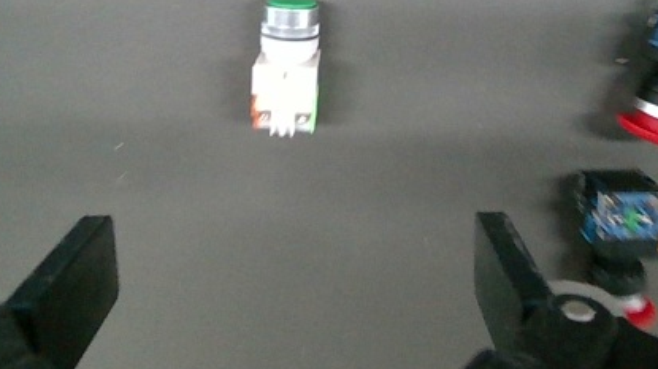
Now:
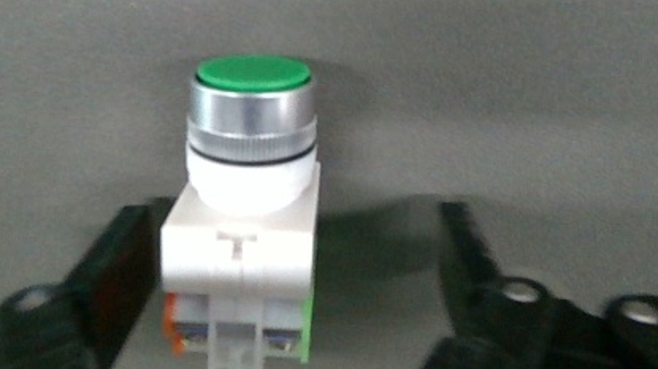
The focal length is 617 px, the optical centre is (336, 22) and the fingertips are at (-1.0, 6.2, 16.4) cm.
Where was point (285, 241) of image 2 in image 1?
[305, 74]
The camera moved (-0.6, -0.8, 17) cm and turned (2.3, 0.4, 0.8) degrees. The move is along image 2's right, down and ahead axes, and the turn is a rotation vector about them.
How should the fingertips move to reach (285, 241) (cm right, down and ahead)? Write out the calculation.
Same point in image 1: (305, 74)
Lens distortion: small
Without the rotation = (305, 74) rotated by (-2.3, -0.4, -0.8) degrees = (301, 100)
Disparity in y = 100 - 241 = -141 px
Pixels from centre = 100 - 22 = 78 px
Depth = (focal length * move down - pixels from centre * move ahead) / disparity = (617 * (-0.8) - 78 * 17) / (-141) = (-493.6 - 1326) / (-141) = -1819.6 / (-141) = 12.9 cm
Right of the camera = (x - centre x) * depth / focal length = (285 - 336) * 12.9 / 617 = -1.1 cm
Down from the camera = (y - centre y) * depth / focal length = (241 - 22) * 12.9 / 617 = 4.6 cm
Offset = (right, down, depth) - fingertips = (-1.1, 4.6, 12.9) - (-1.0, 6.2, 16.4) = (-0.1, -1.6, -3.5) cm
Between the fingers? no
